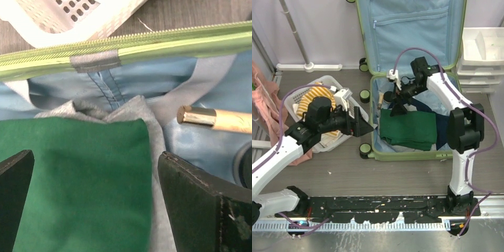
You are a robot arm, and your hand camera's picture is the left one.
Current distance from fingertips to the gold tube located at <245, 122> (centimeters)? 14.5 cm
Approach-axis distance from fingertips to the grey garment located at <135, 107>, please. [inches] 2.0 in
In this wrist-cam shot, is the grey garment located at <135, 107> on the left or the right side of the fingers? right
